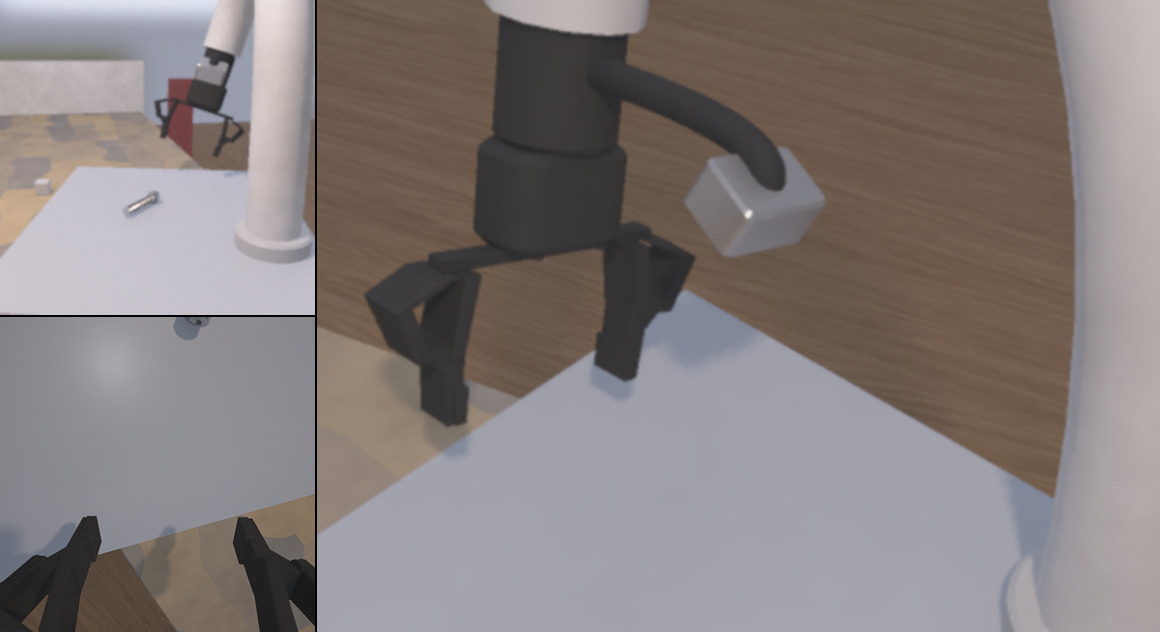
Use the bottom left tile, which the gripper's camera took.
Compute the norm of the vector from the spot at column 290, row 443 to the spot at column 114, row 412. Report lengths in meters. Leave out the unit.
0.165
Who's farther from the camera here, the spot at column 262, row 373 or the spot at column 247, row 481?
spot at column 247, row 481
Taking 0.4m as the threshold, is the spot at column 172, row 514 beyond it from the camera? Write 1 for yes and 0 for no.
0
How much distance separates the camera from the spot at column 114, row 412 in meters? Leave out the unit.
0.175
The spot at column 262, row 373 is how far from the spot at column 247, row 481 in meters? Leave out the unit.
0.095
depth from camera for the spot at column 290, row 443
Report lengths in meters. Leave out the unit.
0.224
What distance separates the spot at column 215, row 617 from the camera in meters? Leave out the unit.
0.291
